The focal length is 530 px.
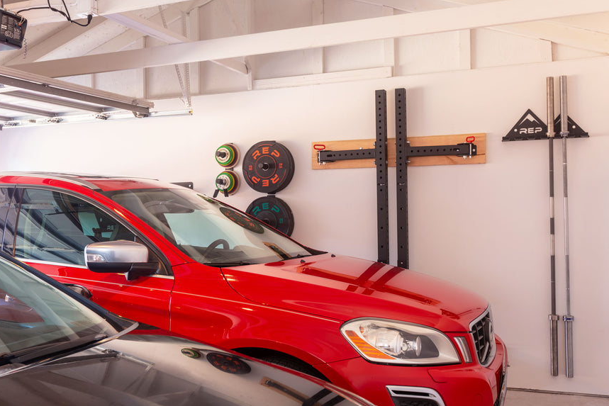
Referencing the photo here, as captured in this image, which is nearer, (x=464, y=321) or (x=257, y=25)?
(x=464, y=321)

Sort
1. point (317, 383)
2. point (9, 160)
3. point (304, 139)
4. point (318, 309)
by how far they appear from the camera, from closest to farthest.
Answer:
point (317, 383) → point (318, 309) → point (304, 139) → point (9, 160)

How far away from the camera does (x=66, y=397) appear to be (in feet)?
3.76

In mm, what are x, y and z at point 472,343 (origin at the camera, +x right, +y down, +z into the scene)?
(683, 571, 2166)

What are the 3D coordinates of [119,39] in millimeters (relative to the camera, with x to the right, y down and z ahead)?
(-2057, -1819, 5822)

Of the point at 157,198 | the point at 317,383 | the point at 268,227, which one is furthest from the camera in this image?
the point at 268,227

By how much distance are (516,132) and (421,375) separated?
2.90m

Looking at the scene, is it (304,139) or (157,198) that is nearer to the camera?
(157,198)

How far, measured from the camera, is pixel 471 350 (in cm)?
215

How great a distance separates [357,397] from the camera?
1.51 metres

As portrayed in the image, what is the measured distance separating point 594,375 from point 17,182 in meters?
4.25

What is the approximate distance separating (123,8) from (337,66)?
2.35 metres

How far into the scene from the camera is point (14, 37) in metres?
3.17

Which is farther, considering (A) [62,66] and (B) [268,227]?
(A) [62,66]

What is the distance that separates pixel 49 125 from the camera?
5872mm

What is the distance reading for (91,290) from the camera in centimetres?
250

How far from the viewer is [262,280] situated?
2.30 m

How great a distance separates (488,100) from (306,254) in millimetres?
2313

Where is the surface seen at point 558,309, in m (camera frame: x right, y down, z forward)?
(1.99, 0.84, 4.21)

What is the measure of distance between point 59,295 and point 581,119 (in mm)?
3979

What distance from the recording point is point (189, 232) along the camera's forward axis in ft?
9.13

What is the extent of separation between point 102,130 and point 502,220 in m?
4.11

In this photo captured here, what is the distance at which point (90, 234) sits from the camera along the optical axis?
8.72 ft
